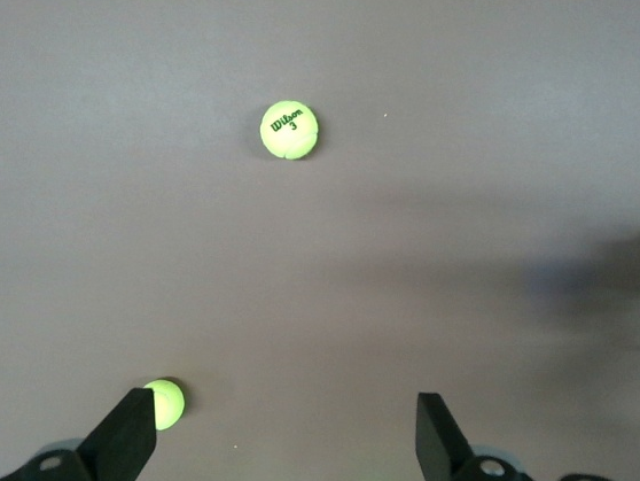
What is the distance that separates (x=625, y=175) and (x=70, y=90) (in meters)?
0.73

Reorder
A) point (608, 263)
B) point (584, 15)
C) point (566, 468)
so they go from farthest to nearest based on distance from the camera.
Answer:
point (566, 468) > point (608, 263) > point (584, 15)

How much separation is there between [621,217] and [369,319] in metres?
0.37

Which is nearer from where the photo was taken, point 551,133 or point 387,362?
point 551,133

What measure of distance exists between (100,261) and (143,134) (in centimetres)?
18.5

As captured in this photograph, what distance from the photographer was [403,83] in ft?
1.85

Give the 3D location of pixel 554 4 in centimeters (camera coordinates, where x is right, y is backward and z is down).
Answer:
(28.5, -54.5, -28.7)

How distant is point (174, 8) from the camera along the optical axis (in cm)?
54.2

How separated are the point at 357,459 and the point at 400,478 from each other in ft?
0.25

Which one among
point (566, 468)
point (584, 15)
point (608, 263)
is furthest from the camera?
point (566, 468)

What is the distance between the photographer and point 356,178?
587 millimetres

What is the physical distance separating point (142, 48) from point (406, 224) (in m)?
0.40

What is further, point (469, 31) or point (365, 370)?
point (365, 370)

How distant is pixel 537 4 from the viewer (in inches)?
21.46

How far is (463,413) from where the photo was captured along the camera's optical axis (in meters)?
0.66

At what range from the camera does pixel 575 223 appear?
23.73 inches

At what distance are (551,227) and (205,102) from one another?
48.6 cm

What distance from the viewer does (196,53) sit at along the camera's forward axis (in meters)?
0.55

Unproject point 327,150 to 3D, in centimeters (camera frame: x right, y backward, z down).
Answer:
(1.0, -58.0, -11.6)

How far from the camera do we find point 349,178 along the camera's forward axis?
0.59 meters

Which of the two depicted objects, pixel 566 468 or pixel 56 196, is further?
pixel 566 468

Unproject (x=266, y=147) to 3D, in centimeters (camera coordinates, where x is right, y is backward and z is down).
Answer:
(-6.5, -53.9, -11.2)

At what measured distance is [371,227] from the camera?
601 millimetres
